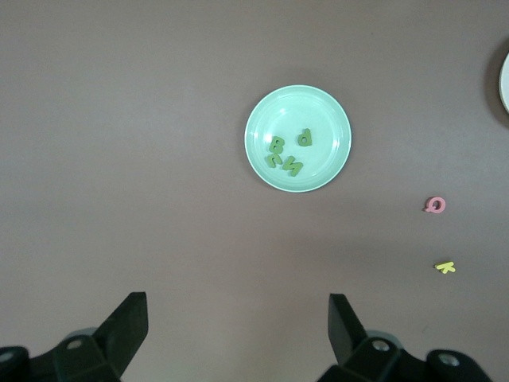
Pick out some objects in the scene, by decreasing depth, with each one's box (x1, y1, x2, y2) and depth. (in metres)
green letter: [266, 154, 282, 168]; 0.605 m
green letter: [282, 156, 303, 177]; 0.603 m
pink letter: [424, 197, 446, 213]; 0.602 m
mint green plate: [245, 85, 352, 193]; 0.599 m
green letter: [297, 129, 312, 146]; 0.597 m
green letter: [269, 136, 285, 154]; 0.597 m

